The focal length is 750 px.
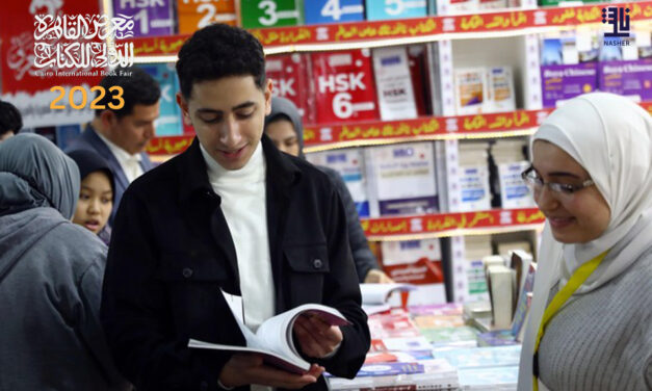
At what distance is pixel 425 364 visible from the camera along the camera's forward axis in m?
2.04

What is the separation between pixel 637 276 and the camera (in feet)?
5.09

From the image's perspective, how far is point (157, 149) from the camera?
13.8 ft

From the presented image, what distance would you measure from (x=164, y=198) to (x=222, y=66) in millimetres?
295

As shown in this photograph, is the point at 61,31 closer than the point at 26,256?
No

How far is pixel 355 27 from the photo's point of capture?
4.15 m

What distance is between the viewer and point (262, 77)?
157 cm

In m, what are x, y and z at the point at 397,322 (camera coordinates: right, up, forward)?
(0.26, -0.47, 2.75)

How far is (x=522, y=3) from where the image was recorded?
4.25 metres

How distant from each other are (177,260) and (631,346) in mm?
925

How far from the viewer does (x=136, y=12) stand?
14.2 feet

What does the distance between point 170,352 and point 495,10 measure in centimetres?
326

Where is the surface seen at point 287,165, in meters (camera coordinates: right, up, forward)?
(-0.08, 0.06, 1.61)

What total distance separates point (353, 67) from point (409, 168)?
0.69 meters

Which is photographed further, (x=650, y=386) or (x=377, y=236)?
(x=377, y=236)

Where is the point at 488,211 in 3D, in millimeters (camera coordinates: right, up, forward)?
(914, -91, 4223)

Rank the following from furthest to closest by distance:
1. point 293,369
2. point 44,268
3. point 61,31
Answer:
1. point 61,31
2. point 44,268
3. point 293,369

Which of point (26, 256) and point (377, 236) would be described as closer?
point (26, 256)

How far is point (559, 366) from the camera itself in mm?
1629

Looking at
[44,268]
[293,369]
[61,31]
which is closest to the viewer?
[293,369]

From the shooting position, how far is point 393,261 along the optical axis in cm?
446

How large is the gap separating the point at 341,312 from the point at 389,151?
296cm

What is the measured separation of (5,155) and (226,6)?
2.73m
